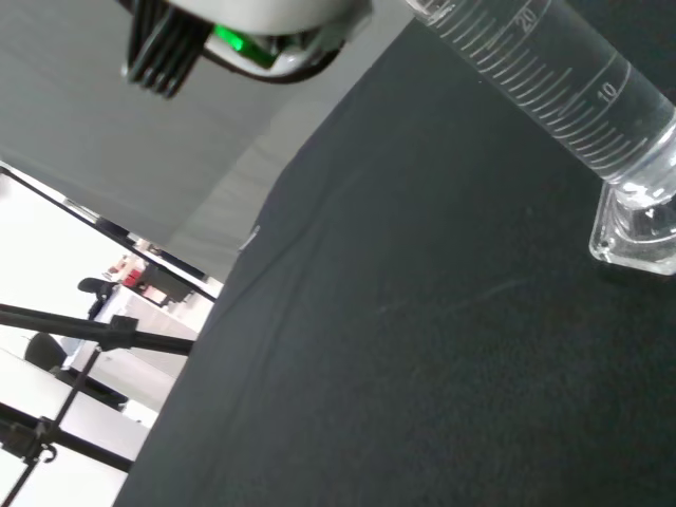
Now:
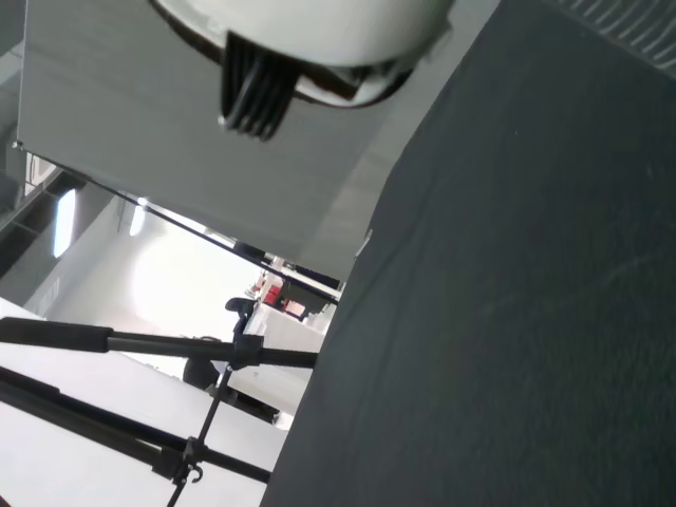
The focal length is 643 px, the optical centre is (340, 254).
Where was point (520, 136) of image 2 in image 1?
[417, 160]
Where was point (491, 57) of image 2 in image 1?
[392, 80]
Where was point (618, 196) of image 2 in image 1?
[502, 227]
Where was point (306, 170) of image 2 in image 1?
[189, 155]
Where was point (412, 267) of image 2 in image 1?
[304, 266]
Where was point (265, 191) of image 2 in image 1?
[143, 171]
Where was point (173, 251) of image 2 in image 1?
[25, 220]
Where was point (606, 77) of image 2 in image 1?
[498, 123]
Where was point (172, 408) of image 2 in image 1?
[11, 387]
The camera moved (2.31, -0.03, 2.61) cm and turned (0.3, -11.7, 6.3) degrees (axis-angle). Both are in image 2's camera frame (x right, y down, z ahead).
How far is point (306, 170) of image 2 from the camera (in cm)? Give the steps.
In image 1: (189, 155)
Lens distortion: small
Corrected for the turn = (189, 155) rotated by (-0.3, 11.7, -6.3) degrees = (313, 171)
Shift in x = 313 - 306 = 7 px, too small to triangulate
Depth ≈ 190.0 cm
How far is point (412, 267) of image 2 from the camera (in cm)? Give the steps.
In image 1: (304, 266)
Lens distortion: small
Corrected for the turn = (304, 266) rotated by (-0.3, 11.7, -6.3) degrees = (438, 266)
Shift in x = 438 - 412 = 26 px
Pixels from centre = 438 - 340 = 98 px
Depth = (focal length × move right - pixels from centre × move ahead) / shift = (643 × 2.31 - 98 × 2.61) / 26 = (1485.33 - 255.78) / 26 = 1229.55 / 26 = 47.3 cm
